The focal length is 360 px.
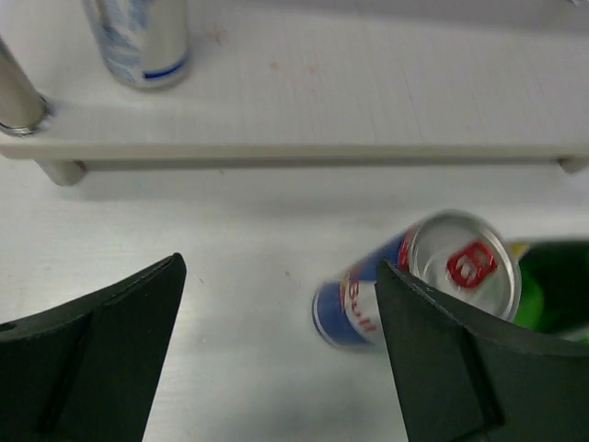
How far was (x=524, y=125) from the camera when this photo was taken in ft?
0.913

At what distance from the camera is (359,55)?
26.8 cm

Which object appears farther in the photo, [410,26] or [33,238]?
[410,26]

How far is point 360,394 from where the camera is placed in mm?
248

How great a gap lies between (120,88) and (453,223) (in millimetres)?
202

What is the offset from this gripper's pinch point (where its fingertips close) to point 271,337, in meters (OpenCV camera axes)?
(-0.009, 0.061, 0.100)

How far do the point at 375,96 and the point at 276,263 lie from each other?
0.141 metres

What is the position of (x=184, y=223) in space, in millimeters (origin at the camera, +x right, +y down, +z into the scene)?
(-80, 0, 264)

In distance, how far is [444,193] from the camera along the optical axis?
32.0cm

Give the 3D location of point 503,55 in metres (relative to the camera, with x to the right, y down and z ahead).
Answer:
(0.179, -0.142, 0.302)

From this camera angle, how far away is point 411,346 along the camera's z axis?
0.105 metres

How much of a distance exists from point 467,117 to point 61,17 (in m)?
0.285

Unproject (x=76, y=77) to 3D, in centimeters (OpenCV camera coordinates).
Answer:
(-13.0, -8.7, 21.4)

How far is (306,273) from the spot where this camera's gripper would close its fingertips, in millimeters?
123

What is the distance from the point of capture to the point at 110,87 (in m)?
0.216

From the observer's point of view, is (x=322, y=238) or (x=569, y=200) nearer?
(x=322, y=238)

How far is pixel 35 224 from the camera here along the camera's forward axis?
242 millimetres

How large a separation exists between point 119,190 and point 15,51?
100 millimetres

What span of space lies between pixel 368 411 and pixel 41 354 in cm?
22.9

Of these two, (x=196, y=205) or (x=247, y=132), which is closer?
(x=247, y=132)

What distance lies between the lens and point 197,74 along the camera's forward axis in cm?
23.3

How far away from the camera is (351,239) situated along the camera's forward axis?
0.286 meters

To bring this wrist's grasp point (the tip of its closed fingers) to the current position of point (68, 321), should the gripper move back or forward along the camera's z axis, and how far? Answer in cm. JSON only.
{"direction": "back", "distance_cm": 7.0}

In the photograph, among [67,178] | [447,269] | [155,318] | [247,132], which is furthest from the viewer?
[67,178]

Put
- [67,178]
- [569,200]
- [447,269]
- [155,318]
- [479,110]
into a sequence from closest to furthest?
[155,318] < [447,269] < [67,178] < [479,110] < [569,200]

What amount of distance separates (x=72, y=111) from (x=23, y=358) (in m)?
0.187

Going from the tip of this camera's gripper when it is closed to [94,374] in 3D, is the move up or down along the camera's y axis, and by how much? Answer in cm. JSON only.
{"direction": "down", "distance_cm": 1.8}
